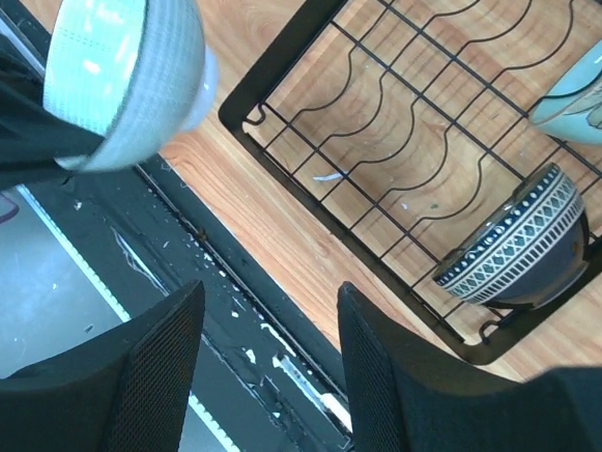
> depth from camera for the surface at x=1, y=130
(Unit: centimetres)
roughly 20.3 cm
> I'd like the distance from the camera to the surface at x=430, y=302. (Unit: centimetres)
roughly 39.3 cm
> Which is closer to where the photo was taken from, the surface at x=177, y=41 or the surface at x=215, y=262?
the surface at x=177, y=41
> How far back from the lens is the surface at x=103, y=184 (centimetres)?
roughly 48.7 cm
